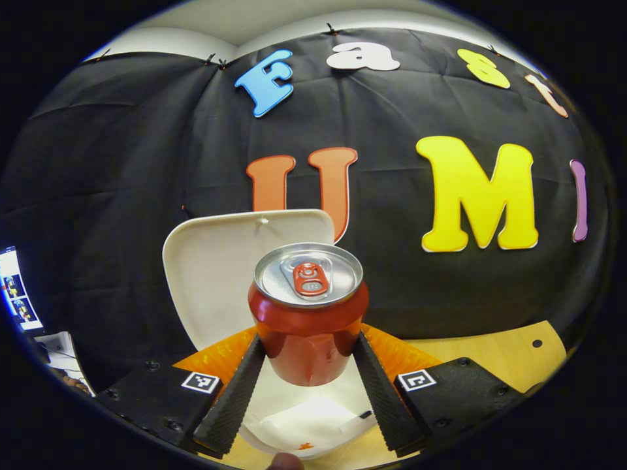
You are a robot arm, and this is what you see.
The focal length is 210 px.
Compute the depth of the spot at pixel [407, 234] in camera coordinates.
Roughly 17.2 inches.
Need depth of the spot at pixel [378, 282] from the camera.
Roughly 18.5 inches.
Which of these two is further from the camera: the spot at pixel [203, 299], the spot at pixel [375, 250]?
The spot at pixel [375, 250].
